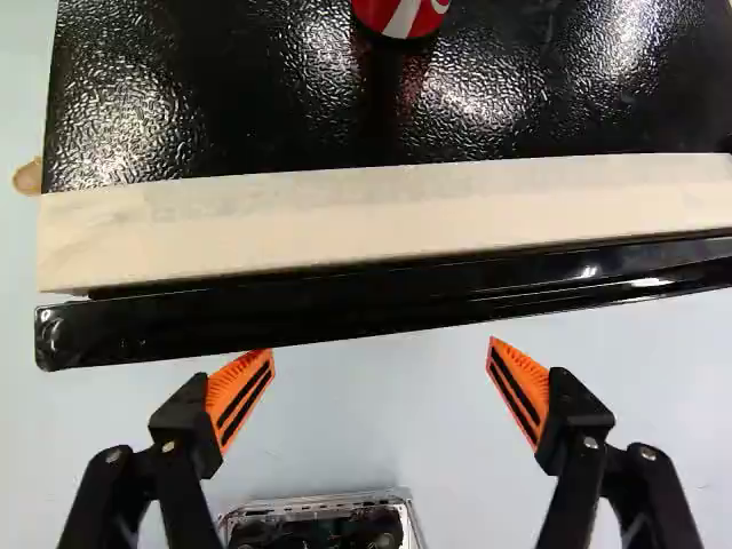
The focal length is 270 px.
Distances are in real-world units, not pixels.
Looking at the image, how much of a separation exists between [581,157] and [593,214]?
35 millimetres

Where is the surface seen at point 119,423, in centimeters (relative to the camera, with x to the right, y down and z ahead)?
(-80.8, 43.2, 83.8)

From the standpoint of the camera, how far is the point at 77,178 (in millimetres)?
134

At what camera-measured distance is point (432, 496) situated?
0.89 metres

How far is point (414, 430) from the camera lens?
91.0 cm

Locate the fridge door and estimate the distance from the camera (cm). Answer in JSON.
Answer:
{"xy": [378, 304], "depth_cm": 15.0}

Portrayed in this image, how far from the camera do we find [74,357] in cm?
13.4

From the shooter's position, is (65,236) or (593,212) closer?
(65,236)

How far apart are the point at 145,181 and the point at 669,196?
29.9cm

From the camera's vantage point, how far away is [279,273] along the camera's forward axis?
0.14 meters

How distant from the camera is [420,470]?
0.90 m

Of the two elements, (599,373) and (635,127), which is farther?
(599,373)

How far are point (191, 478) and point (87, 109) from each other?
188 mm

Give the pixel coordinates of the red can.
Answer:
(402, 13)

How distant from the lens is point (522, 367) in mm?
142

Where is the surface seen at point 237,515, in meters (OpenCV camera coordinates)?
(-0.397, 0.653, 0.767)

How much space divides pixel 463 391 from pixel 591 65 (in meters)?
0.93

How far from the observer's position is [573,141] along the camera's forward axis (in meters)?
0.16

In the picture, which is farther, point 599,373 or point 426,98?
point 599,373
